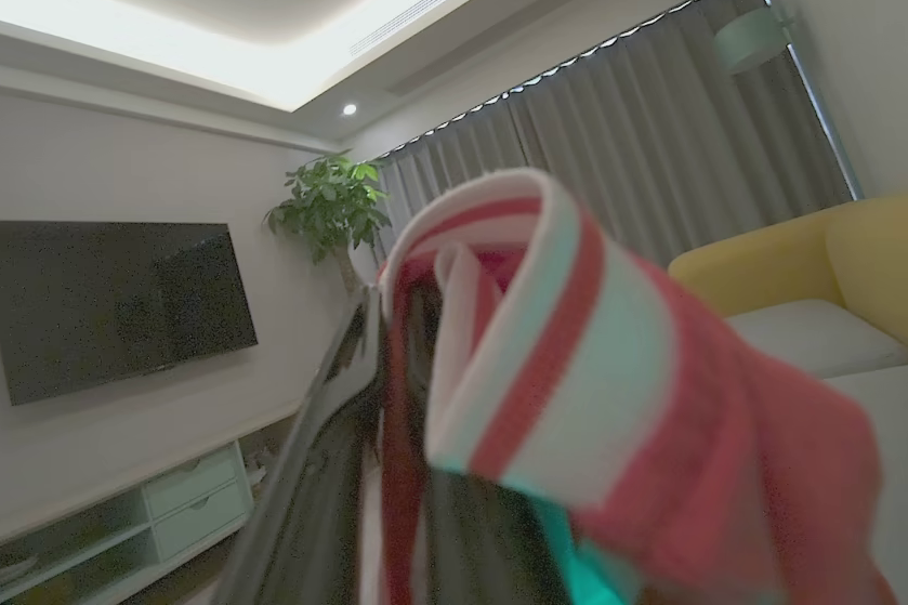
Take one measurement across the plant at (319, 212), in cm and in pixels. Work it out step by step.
Actual span ~ 65.3 cm
Endpoints: (285, 230), (374, 186)
Span in pixels = sqrt((374 - 285)**2 + (230 - 186)**2) = 99 px
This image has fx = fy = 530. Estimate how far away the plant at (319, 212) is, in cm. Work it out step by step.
Depth = focal length * actual span / span in pixels = 530 * 65.3 / 99 = 349.6 cm
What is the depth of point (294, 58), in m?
3.309
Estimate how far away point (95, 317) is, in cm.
224.9
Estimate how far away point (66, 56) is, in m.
2.449
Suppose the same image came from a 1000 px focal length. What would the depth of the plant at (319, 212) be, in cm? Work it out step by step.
Depth = focal length * actual span / span in pixels = 1000 * 65.3 / 99 = 659.6 cm
